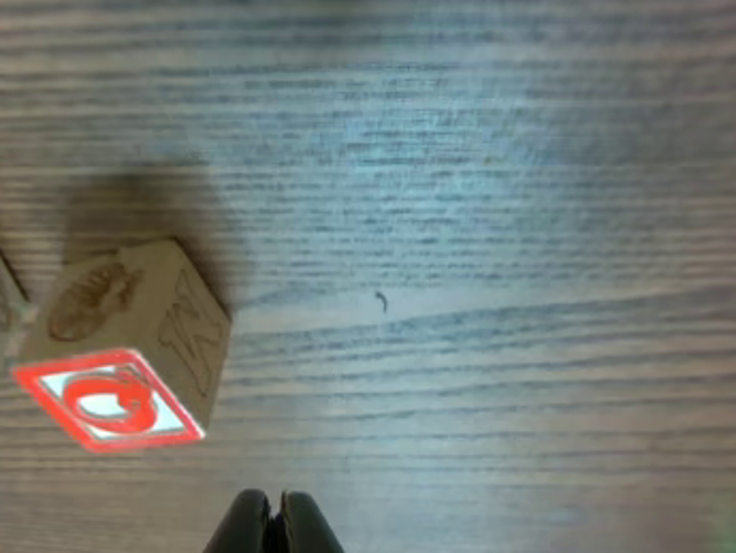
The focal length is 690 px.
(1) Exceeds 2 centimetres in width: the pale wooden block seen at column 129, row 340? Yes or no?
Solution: Yes
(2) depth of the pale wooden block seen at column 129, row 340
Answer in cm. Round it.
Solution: 12 centimetres
